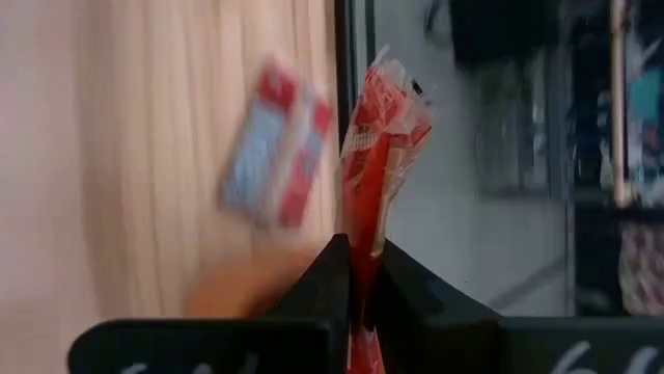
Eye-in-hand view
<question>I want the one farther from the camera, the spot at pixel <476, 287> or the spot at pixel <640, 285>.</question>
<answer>The spot at pixel <640, 285>.</answer>
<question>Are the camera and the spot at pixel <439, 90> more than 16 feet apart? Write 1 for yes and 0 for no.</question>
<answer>0</answer>
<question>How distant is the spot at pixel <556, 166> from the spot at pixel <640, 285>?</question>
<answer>Roughly 5.4 feet.</answer>
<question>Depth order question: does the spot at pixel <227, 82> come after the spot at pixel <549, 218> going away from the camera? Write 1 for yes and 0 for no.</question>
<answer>0</answer>
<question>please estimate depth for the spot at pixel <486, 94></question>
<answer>Roughly 8.6 feet.</answer>
